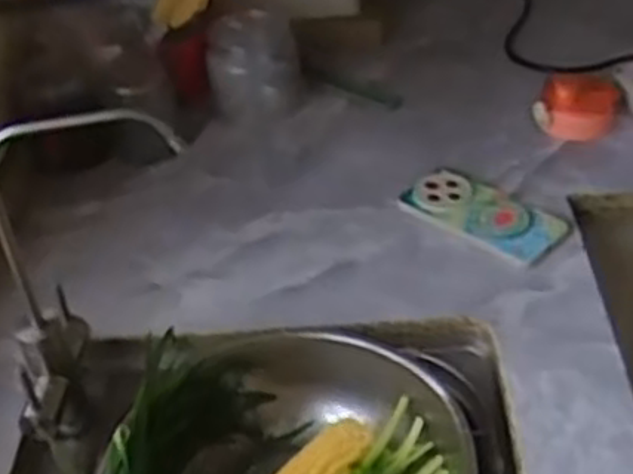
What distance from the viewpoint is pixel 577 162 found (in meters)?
0.970

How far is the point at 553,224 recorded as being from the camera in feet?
2.903

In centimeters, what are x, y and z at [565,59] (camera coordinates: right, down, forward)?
(31.0, -22.0, 113.2)

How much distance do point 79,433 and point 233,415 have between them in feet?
0.434

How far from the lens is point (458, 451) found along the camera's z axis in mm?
740

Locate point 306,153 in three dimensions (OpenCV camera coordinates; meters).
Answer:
(-0.012, -0.095, 1.040)

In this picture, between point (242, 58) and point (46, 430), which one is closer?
point (46, 430)

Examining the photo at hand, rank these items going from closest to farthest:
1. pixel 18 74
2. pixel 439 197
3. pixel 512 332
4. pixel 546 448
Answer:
1. pixel 546 448
2. pixel 512 332
3. pixel 439 197
4. pixel 18 74

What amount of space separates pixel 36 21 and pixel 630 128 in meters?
0.662

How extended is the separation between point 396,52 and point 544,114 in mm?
271

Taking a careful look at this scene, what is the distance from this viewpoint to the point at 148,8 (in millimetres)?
1038

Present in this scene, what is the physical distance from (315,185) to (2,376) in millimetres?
364

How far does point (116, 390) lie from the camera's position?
2.780 feet

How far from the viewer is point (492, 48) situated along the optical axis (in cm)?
117.1

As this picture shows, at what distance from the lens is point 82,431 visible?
0.810 meters

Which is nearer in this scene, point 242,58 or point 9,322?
point 9,322

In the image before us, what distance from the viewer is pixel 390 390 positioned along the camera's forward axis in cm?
79.7

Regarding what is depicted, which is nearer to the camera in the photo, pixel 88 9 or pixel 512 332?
pixel 512 332

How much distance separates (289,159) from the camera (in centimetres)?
103.6

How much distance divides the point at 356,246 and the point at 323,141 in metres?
0.192

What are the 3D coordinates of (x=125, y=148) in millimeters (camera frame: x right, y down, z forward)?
(-211, -98, 1018)

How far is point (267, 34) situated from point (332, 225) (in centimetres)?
30.8

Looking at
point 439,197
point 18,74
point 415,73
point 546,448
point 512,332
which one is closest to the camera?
point 546,448
